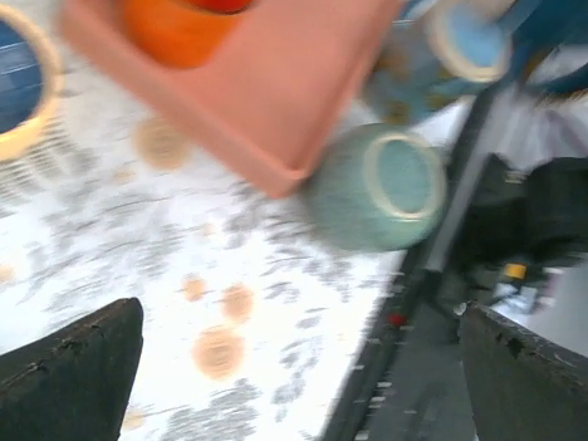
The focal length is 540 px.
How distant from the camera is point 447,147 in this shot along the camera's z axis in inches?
22.77

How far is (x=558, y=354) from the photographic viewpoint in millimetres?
99

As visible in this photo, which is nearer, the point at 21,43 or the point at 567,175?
the point at 21,43

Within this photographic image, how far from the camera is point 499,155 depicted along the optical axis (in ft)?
1.964

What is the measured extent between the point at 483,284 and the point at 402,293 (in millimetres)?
92

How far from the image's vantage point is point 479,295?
1.747ft

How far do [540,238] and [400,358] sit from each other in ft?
0.528

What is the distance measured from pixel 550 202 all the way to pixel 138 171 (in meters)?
0.329

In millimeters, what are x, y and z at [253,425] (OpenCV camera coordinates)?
(-32, 159, 412)

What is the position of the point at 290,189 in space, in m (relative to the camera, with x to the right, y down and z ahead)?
(-0.002, -0.026, 0.452)

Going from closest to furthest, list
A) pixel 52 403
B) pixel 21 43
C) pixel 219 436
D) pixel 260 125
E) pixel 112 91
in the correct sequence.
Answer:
pixel 52 403, pixel 21 43, pixel 219 436, pixel 112 91, pixel 260 125

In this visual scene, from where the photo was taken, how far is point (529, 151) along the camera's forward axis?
63.4 centimetres

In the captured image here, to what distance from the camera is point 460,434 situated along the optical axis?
1.615 ft

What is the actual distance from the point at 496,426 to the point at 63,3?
1.314ft

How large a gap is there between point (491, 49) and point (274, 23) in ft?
0.631

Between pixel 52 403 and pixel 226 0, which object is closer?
pixel 52 403

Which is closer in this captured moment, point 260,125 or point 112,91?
point 112,91

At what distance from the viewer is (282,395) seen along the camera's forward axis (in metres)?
0.429

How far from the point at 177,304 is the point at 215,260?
4.7 centimetres

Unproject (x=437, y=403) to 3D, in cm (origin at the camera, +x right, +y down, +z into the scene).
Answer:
(13.3, 17.0, 49.0)

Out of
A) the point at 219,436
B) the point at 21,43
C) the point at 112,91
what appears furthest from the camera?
the point at 112,91

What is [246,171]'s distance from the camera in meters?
0.449

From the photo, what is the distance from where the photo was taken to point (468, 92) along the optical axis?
0.478m
